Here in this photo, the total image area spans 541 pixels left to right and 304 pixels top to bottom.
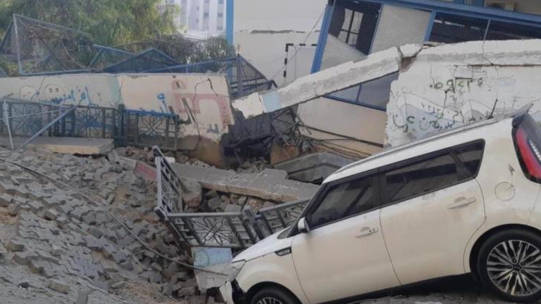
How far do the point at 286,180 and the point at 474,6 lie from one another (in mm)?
5664

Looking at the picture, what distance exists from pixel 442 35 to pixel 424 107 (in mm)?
2180

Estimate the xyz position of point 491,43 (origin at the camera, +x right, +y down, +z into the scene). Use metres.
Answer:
(4.21, -2.08, 13.01)

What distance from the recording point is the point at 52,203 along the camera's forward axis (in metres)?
10.5

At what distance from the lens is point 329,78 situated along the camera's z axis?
14093mm

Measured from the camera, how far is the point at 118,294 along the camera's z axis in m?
8.94

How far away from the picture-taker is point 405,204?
6240 mm

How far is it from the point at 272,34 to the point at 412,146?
15.5 meters

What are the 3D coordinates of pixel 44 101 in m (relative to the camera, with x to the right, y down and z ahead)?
(-5.22, -1.17, 16.08)

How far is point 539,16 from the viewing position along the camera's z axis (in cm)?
1391

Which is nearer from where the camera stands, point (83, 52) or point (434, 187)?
point (434, 187)

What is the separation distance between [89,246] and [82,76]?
279 inches

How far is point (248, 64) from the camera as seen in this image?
18.3 meters

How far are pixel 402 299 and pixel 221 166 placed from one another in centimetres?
934

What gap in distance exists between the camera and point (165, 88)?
1559 cm

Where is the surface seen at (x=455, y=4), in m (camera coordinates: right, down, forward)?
(3.93, -3.14, 14.51)

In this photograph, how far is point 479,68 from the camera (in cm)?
1317

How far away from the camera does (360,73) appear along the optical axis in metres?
13.9

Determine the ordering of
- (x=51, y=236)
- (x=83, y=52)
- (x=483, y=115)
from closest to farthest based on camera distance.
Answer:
(x=51, y=236), (x=483, y=115), (x=83, y=52)

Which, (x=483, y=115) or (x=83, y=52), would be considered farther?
(x=83, y=52)

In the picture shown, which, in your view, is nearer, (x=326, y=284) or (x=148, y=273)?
(x=326, y=284)

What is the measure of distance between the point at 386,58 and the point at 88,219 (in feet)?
21.5

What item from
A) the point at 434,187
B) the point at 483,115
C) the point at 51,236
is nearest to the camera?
the point at 434,187
